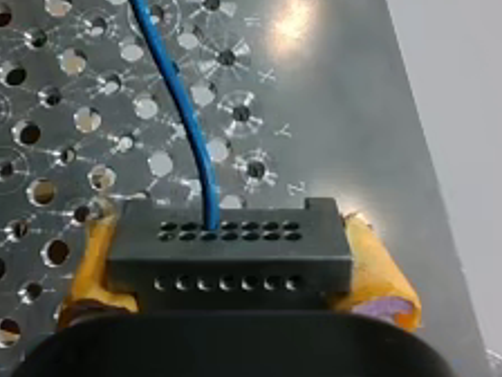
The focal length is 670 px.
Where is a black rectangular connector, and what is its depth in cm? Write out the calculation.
Pixel: (270, 263)
Edges: (108, 256), (348, 253)
Apparent size = √((348 - 108)² + (256 - 253)²) = 240 px
True size ≈ 3.9 cm
Distance from the camera = focal length × true size / apparent size = 670 × 3.9 / 240 = 10.9 cm
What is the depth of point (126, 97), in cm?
22.5
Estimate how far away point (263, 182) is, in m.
0.228
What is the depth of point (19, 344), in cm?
21.2
